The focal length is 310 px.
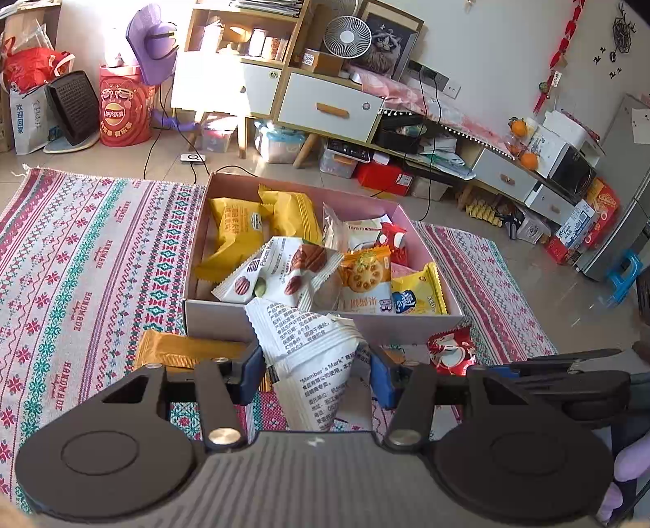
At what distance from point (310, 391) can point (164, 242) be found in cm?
24.1

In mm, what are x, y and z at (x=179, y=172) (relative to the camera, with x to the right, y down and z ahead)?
(-505, -328, 955)

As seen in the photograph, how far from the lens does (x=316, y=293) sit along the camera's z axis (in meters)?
0.222

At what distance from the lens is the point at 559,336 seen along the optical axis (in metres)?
1.084

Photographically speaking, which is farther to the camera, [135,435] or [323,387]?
[323,387]

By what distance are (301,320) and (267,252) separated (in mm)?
101

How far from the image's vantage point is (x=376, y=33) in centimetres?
102.7

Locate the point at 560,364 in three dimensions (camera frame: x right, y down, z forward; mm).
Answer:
(172, 70, 164)

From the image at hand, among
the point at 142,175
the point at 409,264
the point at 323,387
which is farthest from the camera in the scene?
the point at 142,175

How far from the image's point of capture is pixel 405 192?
133.3 centimetres

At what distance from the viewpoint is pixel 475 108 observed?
1.323m

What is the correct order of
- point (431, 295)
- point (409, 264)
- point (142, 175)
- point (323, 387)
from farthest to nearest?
1. point (142, 175)
2. point (409, 264)
3. point (431, 295)
4. point (323, 387)

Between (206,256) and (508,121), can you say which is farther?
(508,121)

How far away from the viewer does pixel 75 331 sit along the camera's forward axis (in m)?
0.180

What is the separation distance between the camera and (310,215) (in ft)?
1.034

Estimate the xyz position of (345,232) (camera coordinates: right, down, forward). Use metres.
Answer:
(0.021, -0.032, 0.312)

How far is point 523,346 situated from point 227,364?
40.0 centimetres

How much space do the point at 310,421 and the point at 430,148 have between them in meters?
1.317

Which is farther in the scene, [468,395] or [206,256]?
[206,256]

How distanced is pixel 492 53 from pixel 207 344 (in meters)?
1.736

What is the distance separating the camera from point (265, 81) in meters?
0.928

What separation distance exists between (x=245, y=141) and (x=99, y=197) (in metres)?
0.908

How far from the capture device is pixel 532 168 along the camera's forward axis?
4.442ft
